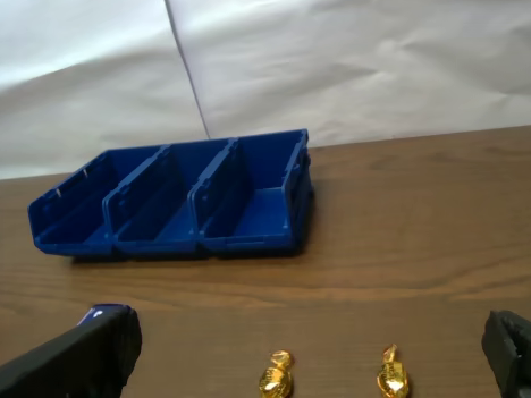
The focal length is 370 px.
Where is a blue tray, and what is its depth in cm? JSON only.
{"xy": [249, 242], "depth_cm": 36.7}
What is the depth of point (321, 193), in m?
0.49
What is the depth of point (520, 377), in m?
0.09
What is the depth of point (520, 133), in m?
0.55
